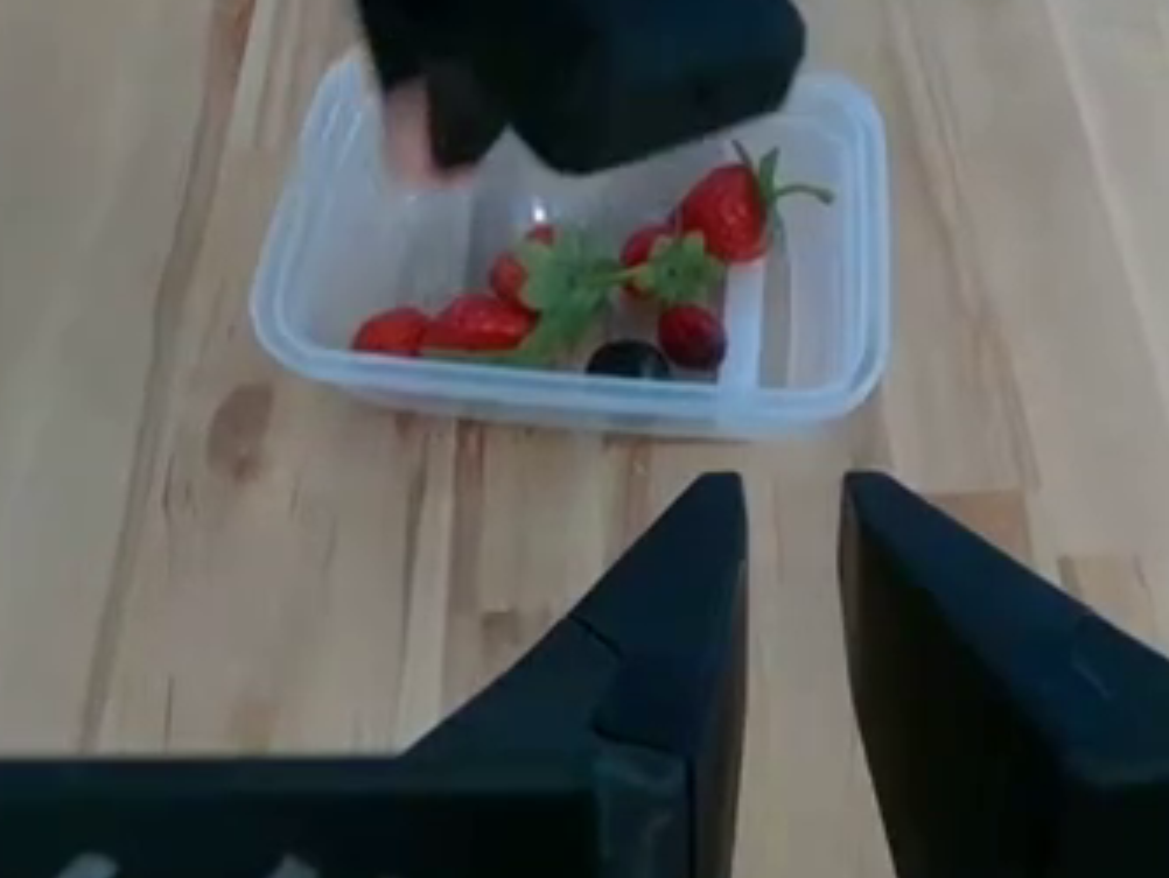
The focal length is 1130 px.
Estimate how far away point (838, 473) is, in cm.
34.0
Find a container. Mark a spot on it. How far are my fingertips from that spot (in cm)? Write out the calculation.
Where the fingertips would meet: pixel (802, 524), depth ~ 10.9 cm
Container: pixel (376, 246), depth ~ 37.4 cm
Ahead = object depth - fingertip depth = 37.4 - 10.9 = 26.5 cm
Right of the fingertips ~ -11.5 cm
Down from the fingertips ~ -4.7 cm
Straight-line distance = sqrt(ahead**2 + right**2 + down**2) = sqrt(26.5**2 + (-11.5)**2 + (-4.7)**2) = 29.3 cm
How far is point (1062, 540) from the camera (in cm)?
33.3
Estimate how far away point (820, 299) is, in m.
0.365
